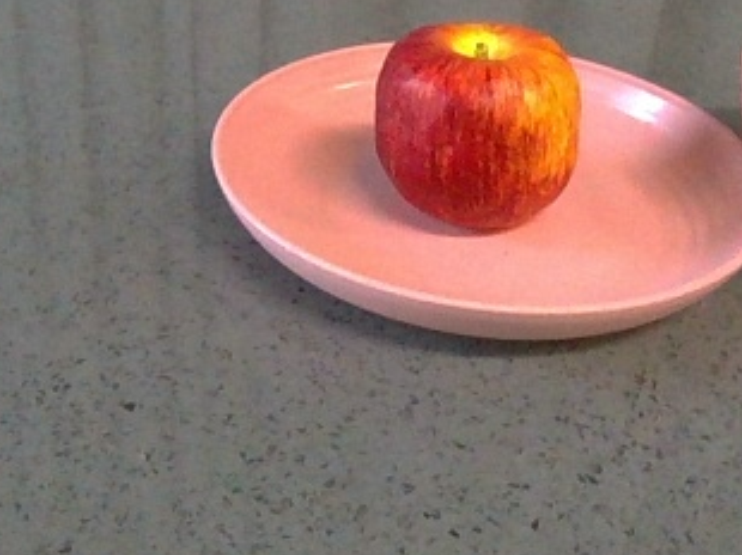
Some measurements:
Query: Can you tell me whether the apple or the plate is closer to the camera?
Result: apple
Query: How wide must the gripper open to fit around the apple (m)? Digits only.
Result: 0.065
